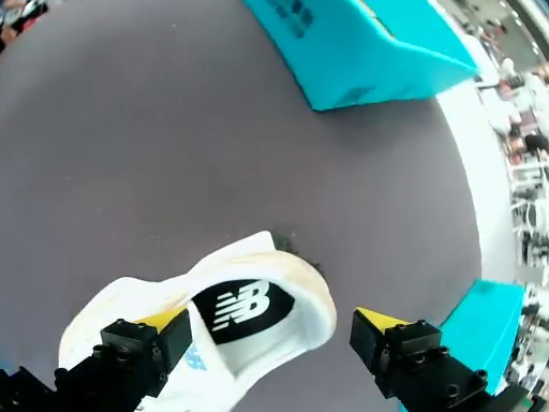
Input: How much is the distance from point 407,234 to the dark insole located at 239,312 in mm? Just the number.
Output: 251
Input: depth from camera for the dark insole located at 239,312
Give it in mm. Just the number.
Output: 170
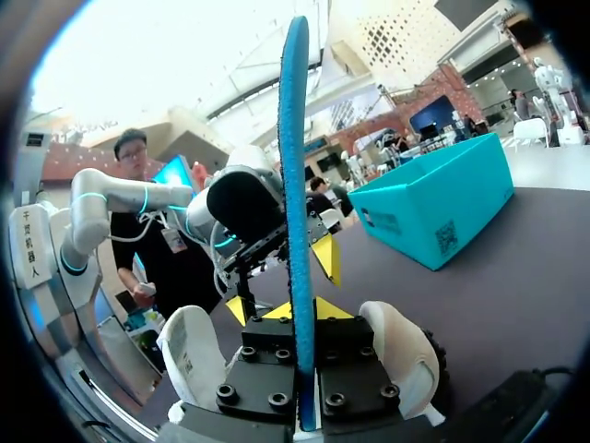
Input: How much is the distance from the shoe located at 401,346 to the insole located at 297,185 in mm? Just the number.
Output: 91
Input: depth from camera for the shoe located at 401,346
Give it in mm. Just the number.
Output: 77
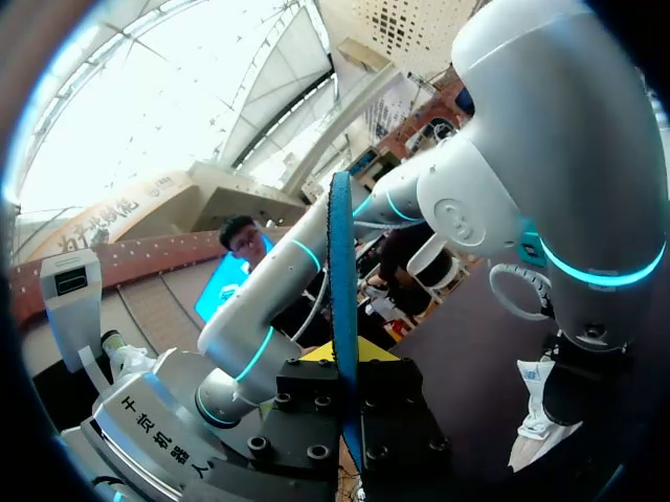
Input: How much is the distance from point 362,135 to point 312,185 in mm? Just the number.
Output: 2509
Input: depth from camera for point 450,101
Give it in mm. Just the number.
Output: 4713
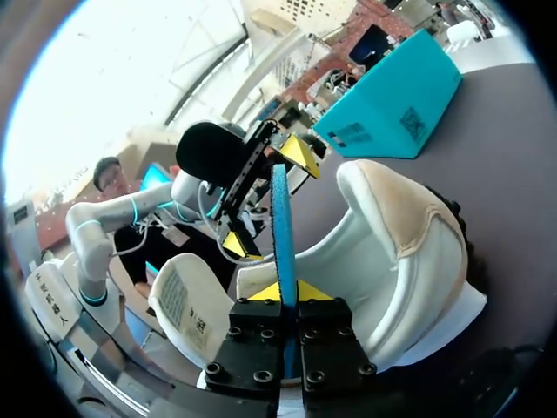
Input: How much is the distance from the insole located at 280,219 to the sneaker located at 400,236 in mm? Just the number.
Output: 54
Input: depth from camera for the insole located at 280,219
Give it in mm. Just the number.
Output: 87
